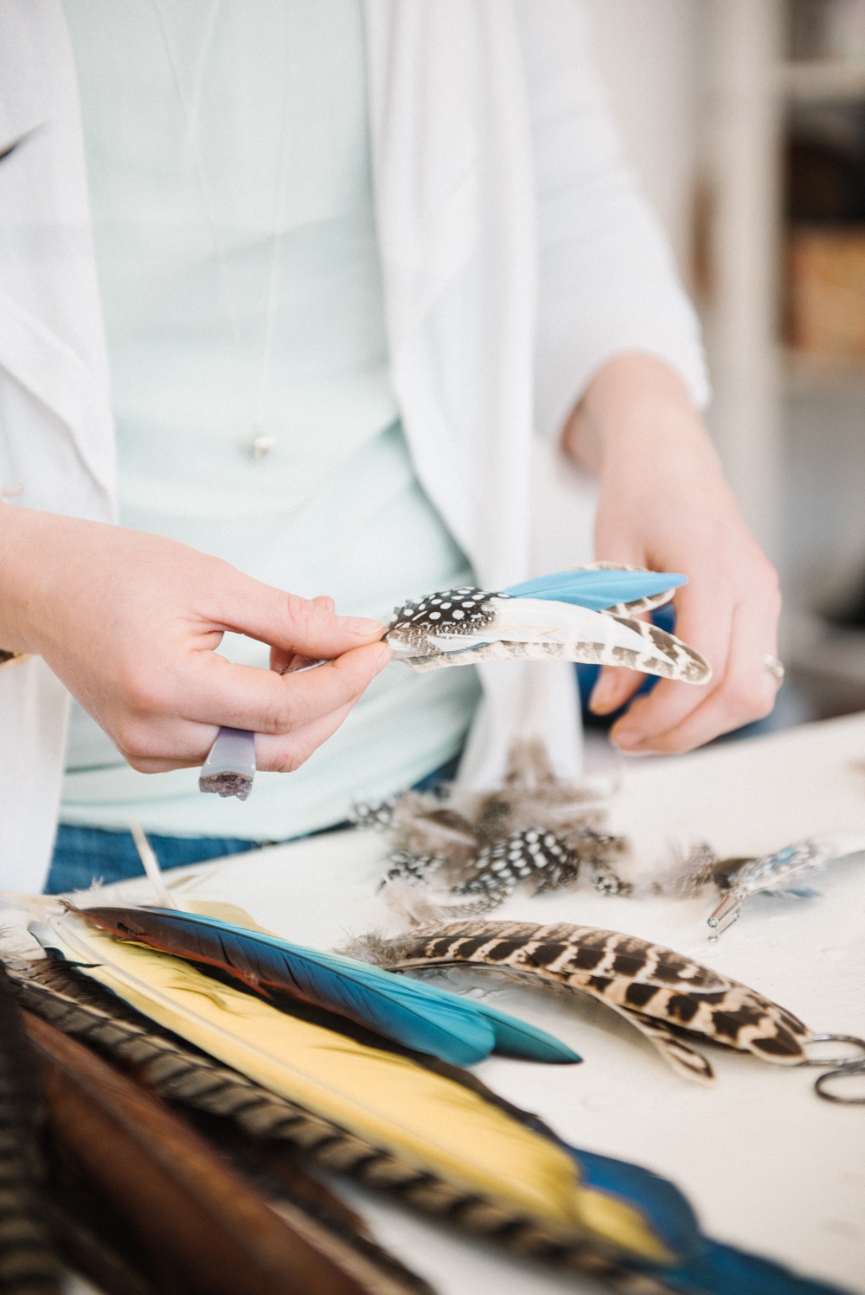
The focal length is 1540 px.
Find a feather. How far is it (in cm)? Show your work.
Location: (380, 1102)
Endpoints: (59, 926), (654, 1258)
Apparent span = √((654 − 59)² + (1258 − 926)²) = 681 px
Actual span ≈ 20.0 cm
Depth = focal length × actual span / apparent span = 1540 × 20.0 / 681 = 45.2 cm
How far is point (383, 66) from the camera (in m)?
0.672
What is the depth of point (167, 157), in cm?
63.4
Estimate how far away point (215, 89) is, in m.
0.642
